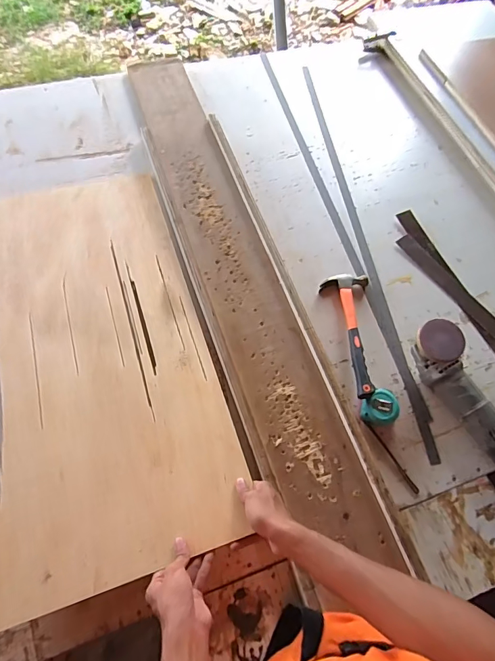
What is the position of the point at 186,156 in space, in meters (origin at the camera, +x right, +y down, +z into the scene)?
(-0.148, -0.422, 0.977)

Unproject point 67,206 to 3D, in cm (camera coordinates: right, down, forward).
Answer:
(-39.6, -27.2, 89.0)

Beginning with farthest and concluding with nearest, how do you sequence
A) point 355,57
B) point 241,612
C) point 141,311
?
1. point 355,57
2. point 141,311
3. point 241,612

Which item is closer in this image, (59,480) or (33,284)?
(59,480)

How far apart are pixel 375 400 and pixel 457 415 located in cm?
15.3

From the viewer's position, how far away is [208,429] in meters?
0.667

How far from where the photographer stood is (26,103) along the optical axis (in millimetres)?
1041

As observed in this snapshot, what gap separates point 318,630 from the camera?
0.486m

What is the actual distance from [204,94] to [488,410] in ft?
3.398

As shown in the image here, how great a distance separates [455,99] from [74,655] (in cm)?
194.3

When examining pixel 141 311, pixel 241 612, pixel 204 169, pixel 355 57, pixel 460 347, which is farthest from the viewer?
pixel 355 57

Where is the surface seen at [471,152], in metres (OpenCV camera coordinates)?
(0.579, -0.460, 1.041)

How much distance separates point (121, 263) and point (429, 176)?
2.636ft

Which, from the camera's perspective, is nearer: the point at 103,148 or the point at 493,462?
the point at 493,462

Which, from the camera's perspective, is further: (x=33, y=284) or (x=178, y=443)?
(x=33, y=284)

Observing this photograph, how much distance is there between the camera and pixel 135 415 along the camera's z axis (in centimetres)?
68.2

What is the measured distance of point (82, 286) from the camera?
80.3 cm

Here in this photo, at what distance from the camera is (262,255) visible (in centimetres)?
85.1

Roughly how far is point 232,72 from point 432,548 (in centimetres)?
125.9

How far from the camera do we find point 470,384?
0.704 m

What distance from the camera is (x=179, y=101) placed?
1.053 m

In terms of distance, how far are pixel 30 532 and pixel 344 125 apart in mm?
1183

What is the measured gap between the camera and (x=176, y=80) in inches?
43.53
